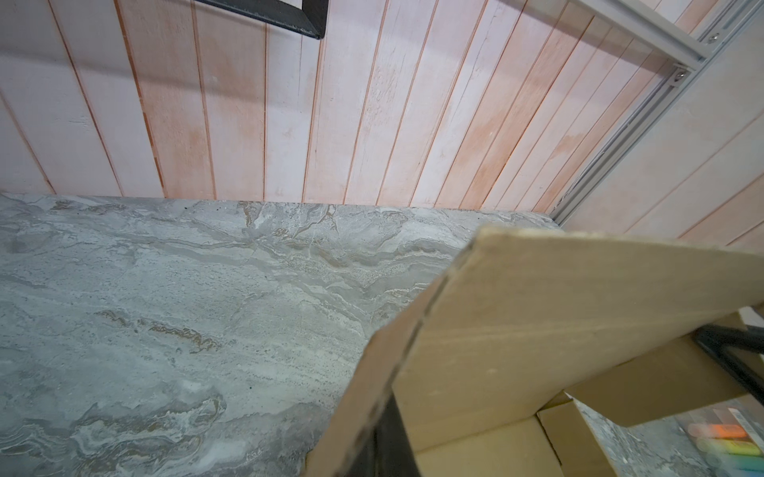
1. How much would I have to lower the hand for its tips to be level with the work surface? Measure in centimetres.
20.2 centimeters
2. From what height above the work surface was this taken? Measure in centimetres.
30.0 centimeters
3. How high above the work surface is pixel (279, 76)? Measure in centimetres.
17.8 centimeters
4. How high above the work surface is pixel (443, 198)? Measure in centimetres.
1.7 centimeters
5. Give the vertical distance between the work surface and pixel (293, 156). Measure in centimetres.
7.5 centimeters
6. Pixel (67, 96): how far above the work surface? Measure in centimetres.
11.7 centimeters
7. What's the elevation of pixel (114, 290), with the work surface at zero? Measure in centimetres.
0.0 centimeters
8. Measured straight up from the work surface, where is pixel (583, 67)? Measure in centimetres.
29.4 centimeters
